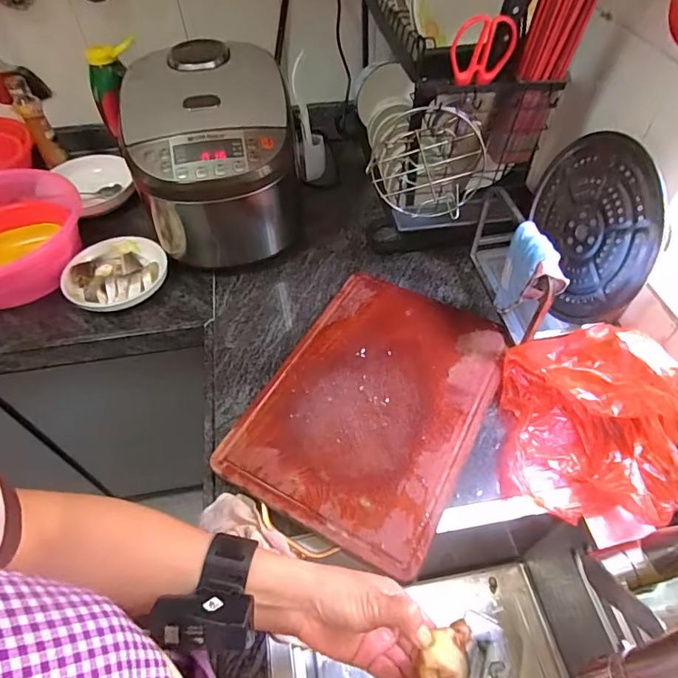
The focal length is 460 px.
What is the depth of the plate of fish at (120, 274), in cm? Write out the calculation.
Endpoints: (60, 288), (167, 261)
Physical size ≈ 19.1 cm
Size in pixels = sqrt((167 - 60)^2 + (288 - 261)^2) = 110 px
Distance from the camera = focal length * physical size / size in pixels = 460 * 19.1 / 110 = 79.9 cm
